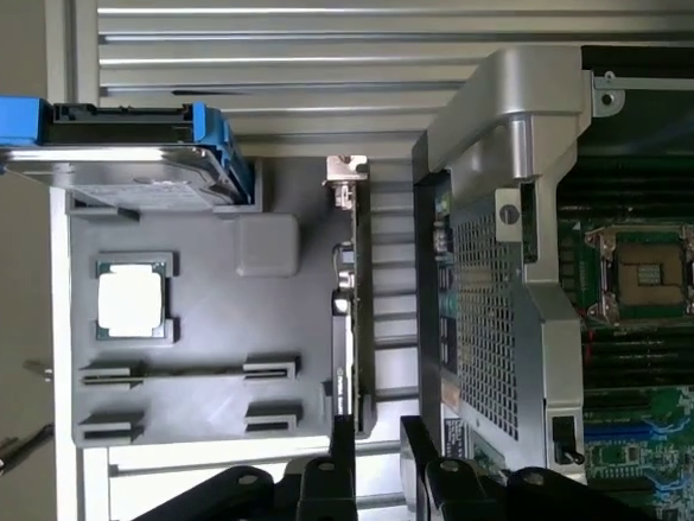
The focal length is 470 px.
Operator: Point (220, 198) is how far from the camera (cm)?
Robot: 28.9
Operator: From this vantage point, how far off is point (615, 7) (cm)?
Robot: 38.6
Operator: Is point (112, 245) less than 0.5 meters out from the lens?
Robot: yep
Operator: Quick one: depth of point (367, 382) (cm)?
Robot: 34.9
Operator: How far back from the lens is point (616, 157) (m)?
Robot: 0.352
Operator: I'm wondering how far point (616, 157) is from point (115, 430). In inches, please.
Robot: 16.0
